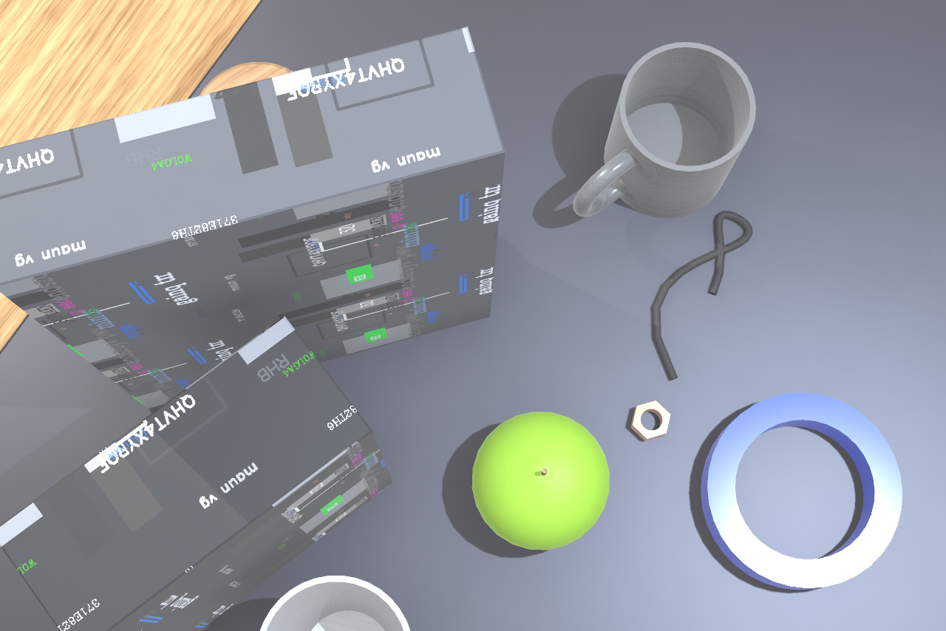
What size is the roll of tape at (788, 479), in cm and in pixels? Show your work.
Real span ≈ 10.6 cm
Edges: (731, 422), (872, 563)
Span in pixels = √((872 - 731)² + (563 - 422)²) = 199 px
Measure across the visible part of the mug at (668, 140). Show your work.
Real span ≈ 6.8 cm
Edges: (613, 117), (731, 167)
Span in pixels = √((731 - 613)² + (167 - 117)²) = 128 px
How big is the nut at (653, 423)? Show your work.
Real span ≈ 2.2 cm
Edges: (635, 407), (664, 433)
Span in pixels = √((664 - 635)² + (433 - 407)²) = 39 px
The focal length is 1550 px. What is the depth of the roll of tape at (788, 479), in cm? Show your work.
Distance from the camera = focal length × real span / span in pixels = 1550 × 10.6 / 199 = 82.6 cm
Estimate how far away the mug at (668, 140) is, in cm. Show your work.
Distance from the camera = focal length × real span / span in pixels = 1550 × 6.8 / 128 = 82.3 cm
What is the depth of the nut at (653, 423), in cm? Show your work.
Distance from the camera = focal length × real span / span in pixels = 1550 × 2.2 / 39 = 87.4 cm
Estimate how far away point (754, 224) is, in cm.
90.1
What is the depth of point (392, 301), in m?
0.78
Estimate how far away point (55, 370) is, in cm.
87.9
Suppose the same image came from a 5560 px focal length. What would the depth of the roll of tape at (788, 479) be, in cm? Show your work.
Distance from the camera = focal length × real span / span in pixels = 5560 × 10.6 / 199 = 296.2 cm
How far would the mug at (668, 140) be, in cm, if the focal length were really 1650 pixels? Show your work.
Distance from the camera = focal length × real span / span in pixels = 1650 × 6.8 / 128 = 87.7 cm
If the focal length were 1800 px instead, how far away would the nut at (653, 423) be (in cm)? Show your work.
Distance from the camera = focal length × real span / span in pixels = 1800 × 2.2 / 39 = 101.5 cm
